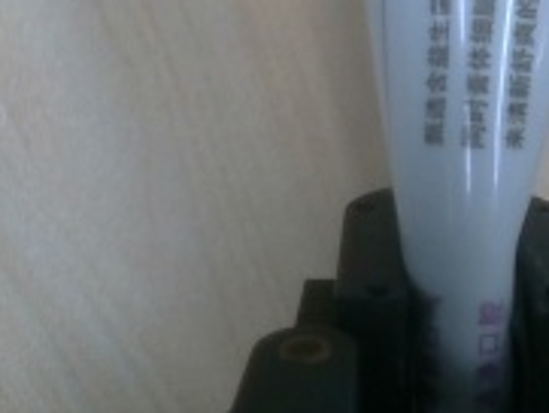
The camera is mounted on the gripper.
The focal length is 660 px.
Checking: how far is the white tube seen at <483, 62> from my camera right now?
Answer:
Approximately 0.064m.
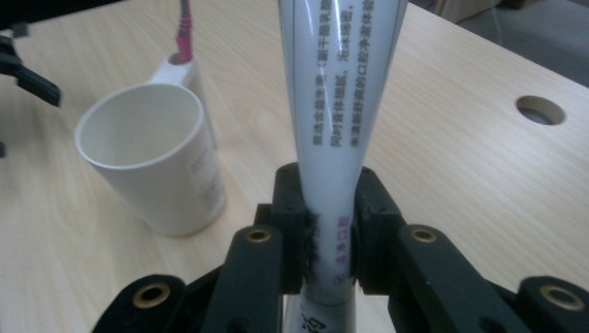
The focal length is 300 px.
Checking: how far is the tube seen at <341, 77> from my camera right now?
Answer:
Approximately 0.065m.
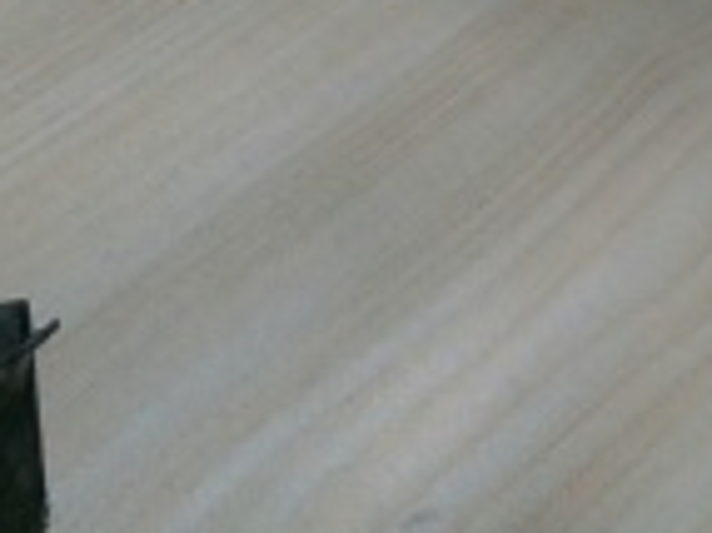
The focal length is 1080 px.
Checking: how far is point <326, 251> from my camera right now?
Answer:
Approximately 0.157m.
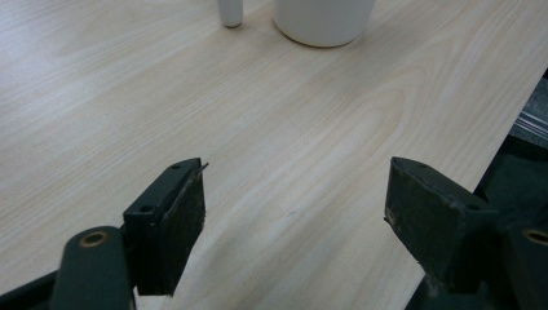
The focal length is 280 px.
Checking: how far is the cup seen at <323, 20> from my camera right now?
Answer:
Approximately 0.180m.
